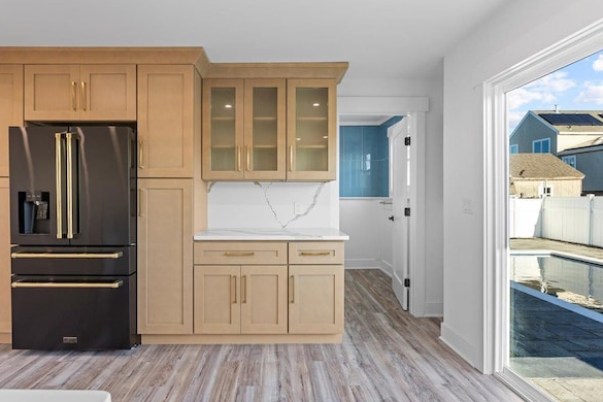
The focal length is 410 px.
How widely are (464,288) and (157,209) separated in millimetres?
2455

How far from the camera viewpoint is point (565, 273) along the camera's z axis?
7.42ft

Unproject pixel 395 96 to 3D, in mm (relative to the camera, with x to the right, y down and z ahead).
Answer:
(945, -1055, 4128)

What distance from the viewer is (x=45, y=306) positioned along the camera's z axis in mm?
3046

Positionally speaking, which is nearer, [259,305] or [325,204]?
[259,305]

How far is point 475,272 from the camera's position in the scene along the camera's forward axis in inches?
114

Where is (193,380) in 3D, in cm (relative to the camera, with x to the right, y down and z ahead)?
(-71, 118, 266)

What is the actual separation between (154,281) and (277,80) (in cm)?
200

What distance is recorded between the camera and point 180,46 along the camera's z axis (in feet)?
10.4

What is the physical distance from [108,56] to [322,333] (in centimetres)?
279

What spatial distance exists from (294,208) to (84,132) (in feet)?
6.31

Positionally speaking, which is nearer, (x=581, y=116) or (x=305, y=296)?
(x=581, y=116)

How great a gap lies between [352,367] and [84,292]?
2.06 meters

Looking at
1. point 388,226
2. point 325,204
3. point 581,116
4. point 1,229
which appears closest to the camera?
point 581,116

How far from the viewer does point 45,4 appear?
8.07ft

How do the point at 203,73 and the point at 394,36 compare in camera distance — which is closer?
the point at 394,36

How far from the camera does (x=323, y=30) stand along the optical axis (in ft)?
9.39

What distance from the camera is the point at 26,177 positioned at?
120 inches

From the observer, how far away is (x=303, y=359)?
9.97 feet

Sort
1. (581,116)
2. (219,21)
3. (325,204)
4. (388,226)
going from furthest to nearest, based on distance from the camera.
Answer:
(388,226) > (325,204) > (219,21) > (581,116)

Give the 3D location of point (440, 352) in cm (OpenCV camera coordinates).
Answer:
(108, 117, 318)

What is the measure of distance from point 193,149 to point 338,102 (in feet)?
5.22

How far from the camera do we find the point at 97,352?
3.16m
